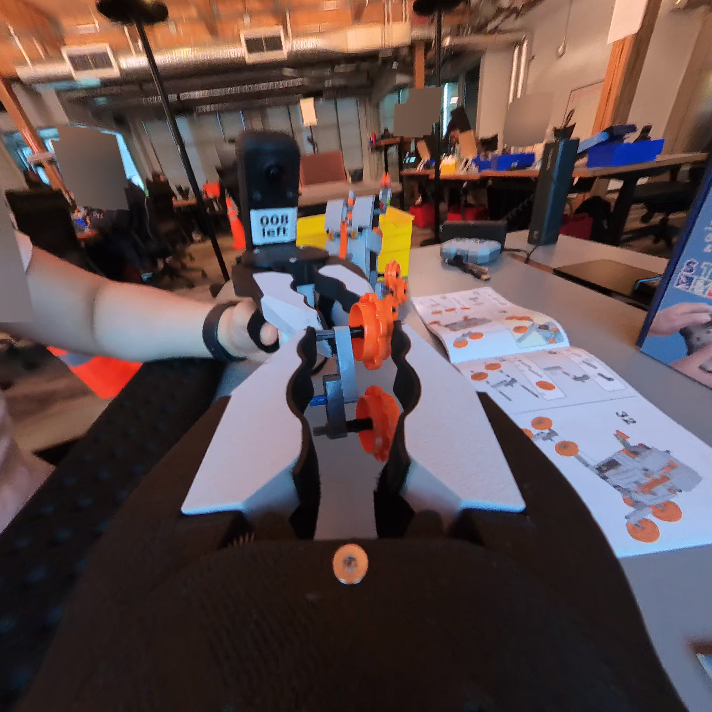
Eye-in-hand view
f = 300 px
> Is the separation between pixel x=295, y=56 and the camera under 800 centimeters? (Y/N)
Y
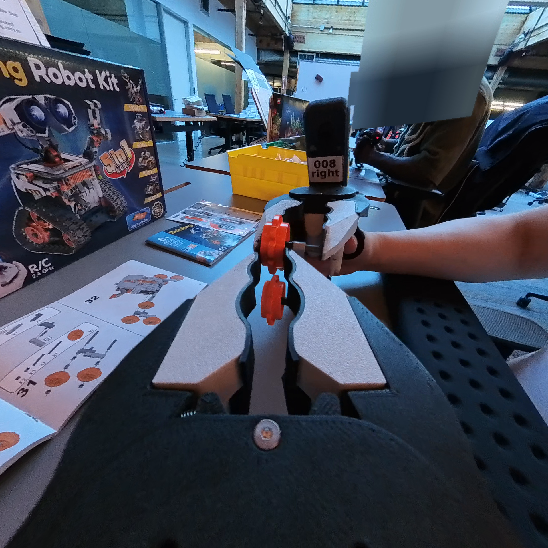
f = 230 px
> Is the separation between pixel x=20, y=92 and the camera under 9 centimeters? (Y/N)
N
